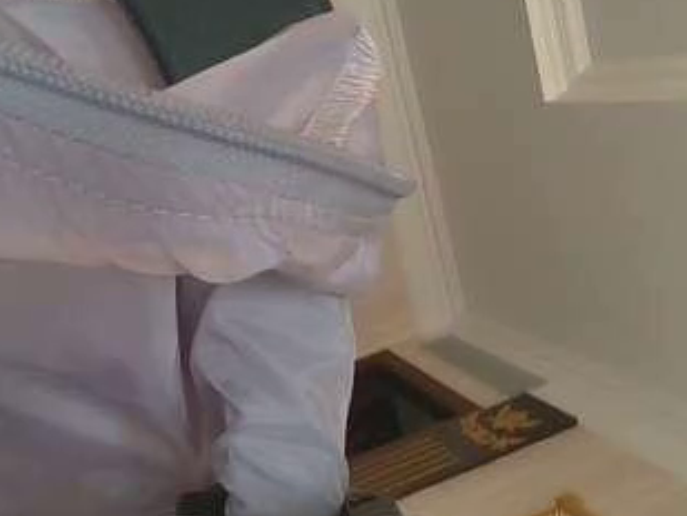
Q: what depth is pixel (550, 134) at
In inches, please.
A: ~117.9 in
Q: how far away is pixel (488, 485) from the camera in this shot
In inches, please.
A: ~106.0 in
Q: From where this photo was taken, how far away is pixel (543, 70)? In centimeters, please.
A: ~291.9 cm
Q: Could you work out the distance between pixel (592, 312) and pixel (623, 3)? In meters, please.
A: ~1.026 m
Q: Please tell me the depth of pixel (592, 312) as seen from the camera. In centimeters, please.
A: ~312.0 cm
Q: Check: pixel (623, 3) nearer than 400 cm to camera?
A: yes
